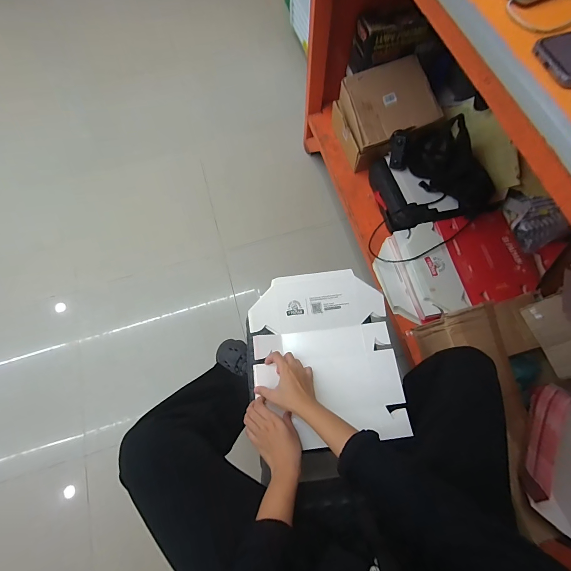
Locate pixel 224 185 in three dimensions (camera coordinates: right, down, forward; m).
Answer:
(-0.279, -0.461, 1.415)

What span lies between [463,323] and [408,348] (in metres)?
0.204

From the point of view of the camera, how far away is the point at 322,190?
53.10 inches

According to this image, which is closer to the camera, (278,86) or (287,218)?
(287,218)

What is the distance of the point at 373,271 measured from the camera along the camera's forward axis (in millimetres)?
1028

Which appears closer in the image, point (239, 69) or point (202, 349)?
point (202, 349)

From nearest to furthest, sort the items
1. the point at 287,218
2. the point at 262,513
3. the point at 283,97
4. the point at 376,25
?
the point at 262,513, the point at 376,25, the point at 287,218, the point at 283,97

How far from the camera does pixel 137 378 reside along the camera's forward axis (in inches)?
45.11

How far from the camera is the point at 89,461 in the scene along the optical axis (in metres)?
1.051

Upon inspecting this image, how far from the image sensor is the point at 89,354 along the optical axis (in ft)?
3.707

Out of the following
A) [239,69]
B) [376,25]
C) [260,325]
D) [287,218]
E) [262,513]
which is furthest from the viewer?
[239,69]

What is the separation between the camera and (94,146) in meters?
2.111

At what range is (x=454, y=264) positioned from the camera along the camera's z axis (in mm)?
928

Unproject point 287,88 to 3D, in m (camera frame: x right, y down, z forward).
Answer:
(0.011, -1.091, 1.702)

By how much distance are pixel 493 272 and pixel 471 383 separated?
518mm

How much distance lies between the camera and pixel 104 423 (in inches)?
42.71

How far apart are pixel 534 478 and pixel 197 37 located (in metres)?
2.878

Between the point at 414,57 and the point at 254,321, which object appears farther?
the point at 414,57

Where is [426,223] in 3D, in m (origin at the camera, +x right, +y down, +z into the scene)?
(0.449, -0.197, 0.982)

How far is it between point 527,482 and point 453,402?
265mm

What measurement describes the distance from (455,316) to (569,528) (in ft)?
1.462

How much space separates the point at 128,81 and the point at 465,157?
2.190 m

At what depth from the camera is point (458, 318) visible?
2.536 feet
